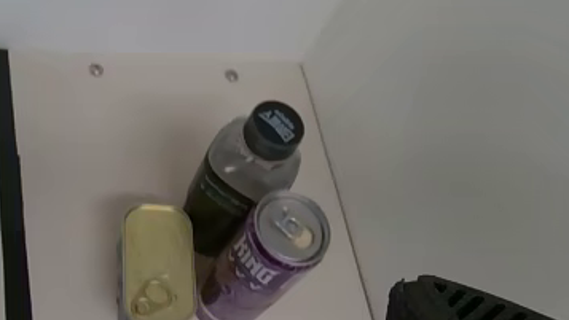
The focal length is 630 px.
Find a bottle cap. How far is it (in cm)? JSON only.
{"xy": [273, 129], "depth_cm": 42.4}
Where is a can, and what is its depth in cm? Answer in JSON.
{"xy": [279, 244], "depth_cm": 40.7}
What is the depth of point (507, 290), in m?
0.44
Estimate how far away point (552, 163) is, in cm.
39.7
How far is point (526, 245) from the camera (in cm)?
41.9
